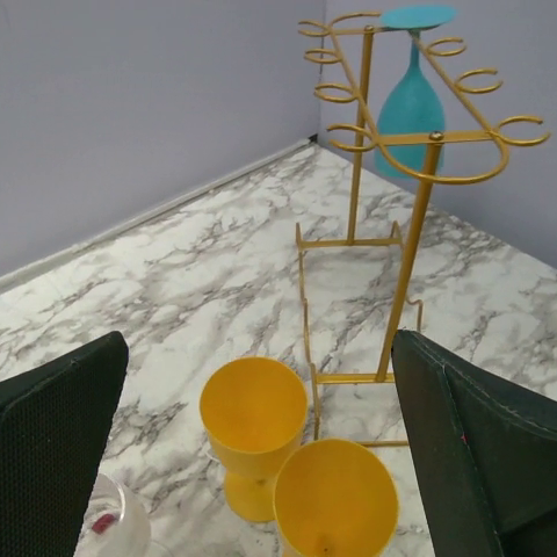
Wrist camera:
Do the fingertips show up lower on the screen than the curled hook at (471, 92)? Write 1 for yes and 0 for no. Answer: 1.
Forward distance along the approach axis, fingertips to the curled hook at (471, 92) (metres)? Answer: 0.255 m along the approach axis.
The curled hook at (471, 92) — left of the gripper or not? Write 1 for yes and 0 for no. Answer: 0
